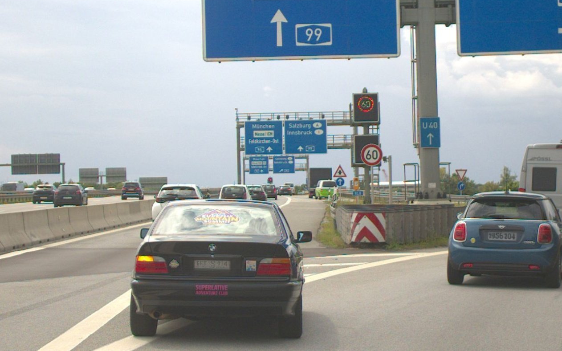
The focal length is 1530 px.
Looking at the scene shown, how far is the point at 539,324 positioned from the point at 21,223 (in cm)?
1978

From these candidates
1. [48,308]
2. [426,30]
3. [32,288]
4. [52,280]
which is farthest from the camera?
[426,30]

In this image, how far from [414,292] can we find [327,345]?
7143 mm

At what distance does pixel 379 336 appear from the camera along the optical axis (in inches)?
606

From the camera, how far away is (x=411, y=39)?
147 feet

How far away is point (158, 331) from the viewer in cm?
1422

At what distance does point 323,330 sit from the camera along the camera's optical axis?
52.6ft

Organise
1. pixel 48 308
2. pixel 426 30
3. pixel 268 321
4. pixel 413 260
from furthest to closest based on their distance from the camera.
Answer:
pixel 426 30
pixel 413 260
pixel 48 308
pixel 268 321

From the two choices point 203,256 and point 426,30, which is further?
point 426,30

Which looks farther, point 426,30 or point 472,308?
point 426,30

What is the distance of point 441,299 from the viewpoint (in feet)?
68.0

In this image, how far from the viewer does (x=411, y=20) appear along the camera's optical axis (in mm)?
44714

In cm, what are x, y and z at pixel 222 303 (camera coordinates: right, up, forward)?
(-52, -114, 1373)

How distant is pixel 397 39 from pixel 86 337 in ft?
101

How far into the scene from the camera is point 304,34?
44.6m

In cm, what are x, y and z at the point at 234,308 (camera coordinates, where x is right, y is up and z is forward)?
(-42, -120, 1391)

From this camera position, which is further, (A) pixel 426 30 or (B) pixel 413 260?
(A) pixel 426 30

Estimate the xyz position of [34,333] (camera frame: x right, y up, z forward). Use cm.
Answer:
(-248, -158, 1532)

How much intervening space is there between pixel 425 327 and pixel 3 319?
4.67 meters

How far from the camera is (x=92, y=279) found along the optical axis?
23.4 meters

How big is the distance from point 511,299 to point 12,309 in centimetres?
687

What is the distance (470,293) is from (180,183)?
3001cm

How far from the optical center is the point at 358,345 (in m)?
14.6
